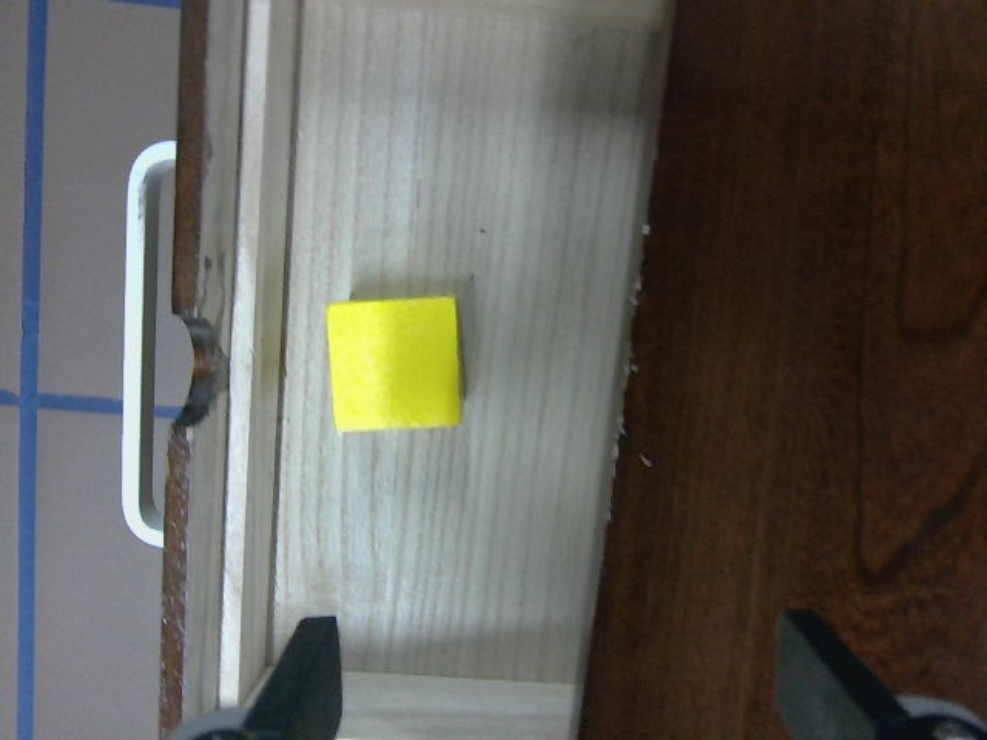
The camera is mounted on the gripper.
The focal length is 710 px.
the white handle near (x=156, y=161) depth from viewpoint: 10.9 in
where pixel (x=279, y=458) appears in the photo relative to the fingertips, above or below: above
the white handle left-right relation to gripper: left
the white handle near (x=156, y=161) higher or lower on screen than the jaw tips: higher
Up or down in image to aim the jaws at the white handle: up
